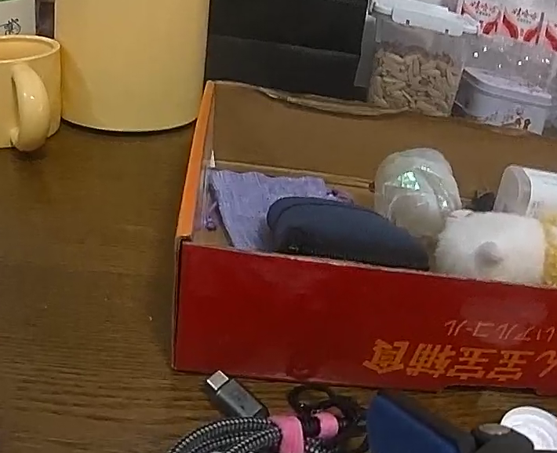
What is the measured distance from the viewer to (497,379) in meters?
0.27

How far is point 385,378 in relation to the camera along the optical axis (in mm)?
263

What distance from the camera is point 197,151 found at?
0.30 meters

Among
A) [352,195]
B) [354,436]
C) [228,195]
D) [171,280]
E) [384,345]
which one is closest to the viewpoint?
[354,436]

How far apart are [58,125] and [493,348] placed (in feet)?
1.30

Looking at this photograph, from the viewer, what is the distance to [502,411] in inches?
10.53

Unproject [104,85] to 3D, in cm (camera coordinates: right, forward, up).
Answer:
(-14.3, 46.6, 12.0)

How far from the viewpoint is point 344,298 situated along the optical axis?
0.23 m

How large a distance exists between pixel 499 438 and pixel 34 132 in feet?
1.27

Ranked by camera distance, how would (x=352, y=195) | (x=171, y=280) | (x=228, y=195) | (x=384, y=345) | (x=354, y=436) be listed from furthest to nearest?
1. (x=352, y=195)
2. (x=228, y=195)
3. (x=171, y=280)
4. (x=384, y=345)
5. (x=354, y=436)

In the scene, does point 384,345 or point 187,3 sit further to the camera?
point 187,3

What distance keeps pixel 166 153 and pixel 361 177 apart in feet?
0.51

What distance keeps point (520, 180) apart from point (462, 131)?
8.6cm

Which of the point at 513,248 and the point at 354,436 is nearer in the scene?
the point at 354,436

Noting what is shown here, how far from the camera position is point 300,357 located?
0.830 feet

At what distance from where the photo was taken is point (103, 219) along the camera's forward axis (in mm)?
365

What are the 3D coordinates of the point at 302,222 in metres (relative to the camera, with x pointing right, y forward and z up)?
(0.011, 0.266, 0.002)

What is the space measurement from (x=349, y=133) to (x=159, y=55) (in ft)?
0.56

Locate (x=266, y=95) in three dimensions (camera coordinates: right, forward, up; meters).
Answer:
(-0.007, 0.423, 0.096)

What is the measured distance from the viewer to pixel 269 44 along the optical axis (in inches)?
23.77

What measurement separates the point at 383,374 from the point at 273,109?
0.763ft

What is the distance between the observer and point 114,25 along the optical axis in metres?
0.44

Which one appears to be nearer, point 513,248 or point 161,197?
point 513,248
